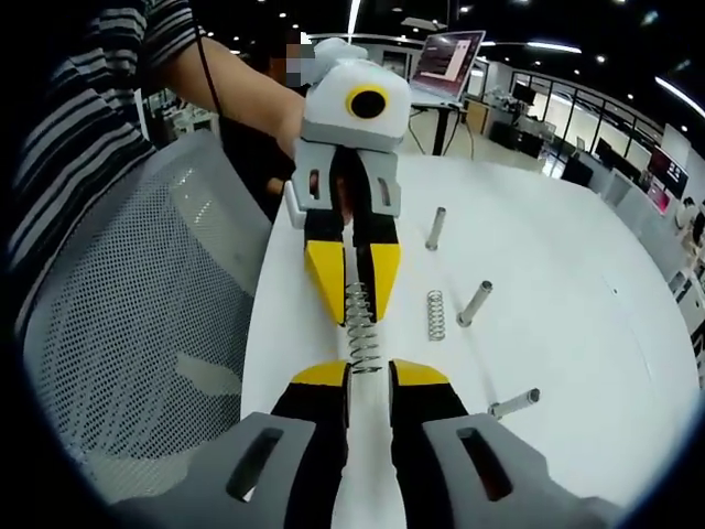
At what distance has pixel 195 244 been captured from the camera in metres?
0.193

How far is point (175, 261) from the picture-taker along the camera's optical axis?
0.546 ft

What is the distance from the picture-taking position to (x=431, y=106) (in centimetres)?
47.8

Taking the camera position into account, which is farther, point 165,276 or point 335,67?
point 165,276

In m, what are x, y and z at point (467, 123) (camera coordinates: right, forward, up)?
(2.122, 3.740, 2.750)

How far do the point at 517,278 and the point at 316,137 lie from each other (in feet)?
0.943

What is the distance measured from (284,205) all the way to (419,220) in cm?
21.4

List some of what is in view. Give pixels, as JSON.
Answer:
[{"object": "grey mesh chair", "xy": [143, 309]}]

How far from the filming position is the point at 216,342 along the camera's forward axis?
188 mm

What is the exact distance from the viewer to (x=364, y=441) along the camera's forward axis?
0.454 feet

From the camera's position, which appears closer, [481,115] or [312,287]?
[312,287]

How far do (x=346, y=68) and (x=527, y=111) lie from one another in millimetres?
5116

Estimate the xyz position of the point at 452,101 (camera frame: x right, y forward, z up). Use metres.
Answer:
(0.237, 0.474, 0.417)

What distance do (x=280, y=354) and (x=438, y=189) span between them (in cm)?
39.2

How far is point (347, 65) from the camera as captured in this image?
10.6cm

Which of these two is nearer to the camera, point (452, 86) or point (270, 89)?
point (270, 89)

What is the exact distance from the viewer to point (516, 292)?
245 millimetres

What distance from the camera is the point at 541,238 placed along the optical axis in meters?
0.332
